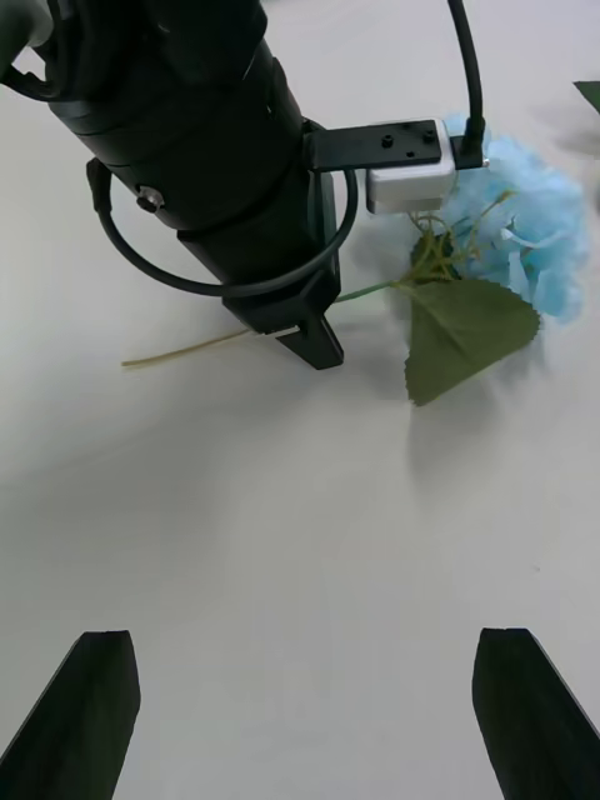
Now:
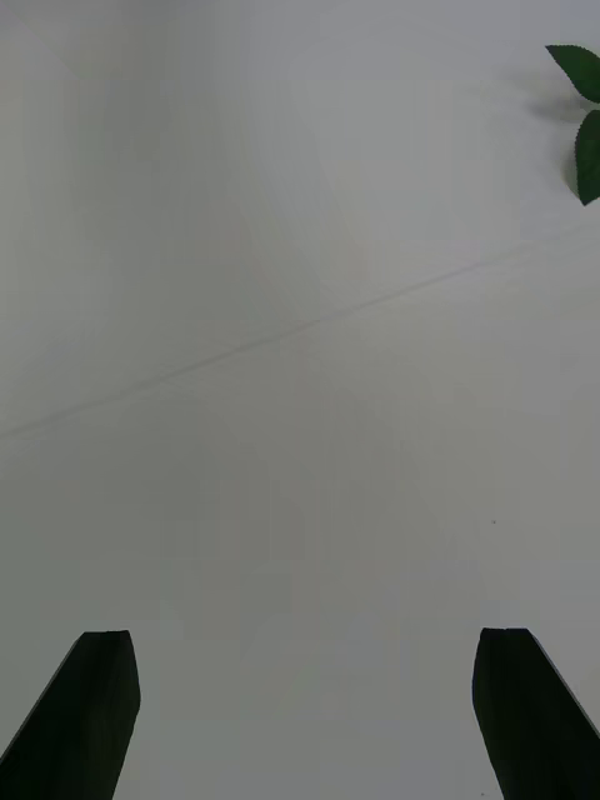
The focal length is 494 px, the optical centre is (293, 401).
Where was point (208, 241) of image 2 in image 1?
hidden
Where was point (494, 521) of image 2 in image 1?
[537, 569]
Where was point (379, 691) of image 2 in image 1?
[420, 752]
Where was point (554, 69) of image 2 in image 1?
[581, 104]
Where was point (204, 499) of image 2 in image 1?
[235, 542]
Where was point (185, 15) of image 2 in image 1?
hidden
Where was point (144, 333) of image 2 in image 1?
[174, 371]
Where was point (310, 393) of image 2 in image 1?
[342, 433]
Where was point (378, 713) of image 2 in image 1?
[420, 776]
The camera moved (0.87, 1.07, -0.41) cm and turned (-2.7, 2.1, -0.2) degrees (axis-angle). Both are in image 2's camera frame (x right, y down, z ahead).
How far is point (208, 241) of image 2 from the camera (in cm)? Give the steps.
Same point in image 1: hidden, so can't triangulate
Estimated depth ~ 37.2 cm
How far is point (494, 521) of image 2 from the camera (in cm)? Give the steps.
Same point in image 1: (537, 569)
Lens distortion: small
Without the rotation = (537, 569) rotated by (2.7, -2.1, 0.2) degrees = (511, 542)
Disparity in y = 542 - 521 = 21 px
Pixels from centre = 542 - 401 = 141 px
Depth = (focal length * move down - pixels from centre * move ahead) / disparity = (494 * 1.07 - 141 * (-0.41)) / 21 = (528.58 - (-57.81)) / 21 = 586.39 / 21 = 27.9 cm
